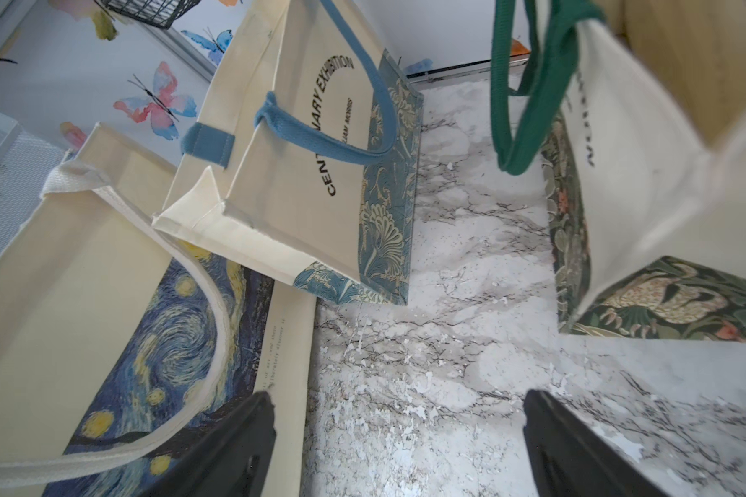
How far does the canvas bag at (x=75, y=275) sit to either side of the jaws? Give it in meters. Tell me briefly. 0.263 metres to the left.
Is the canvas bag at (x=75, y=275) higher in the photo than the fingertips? Yes.
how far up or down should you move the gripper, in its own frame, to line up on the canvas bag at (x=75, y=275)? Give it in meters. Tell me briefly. Move 0.033 metres down.
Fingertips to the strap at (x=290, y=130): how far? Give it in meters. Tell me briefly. 0.193 metres.
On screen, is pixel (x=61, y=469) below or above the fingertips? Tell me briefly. In the frame, pixel (x=61, y=469) is below the fingertips.
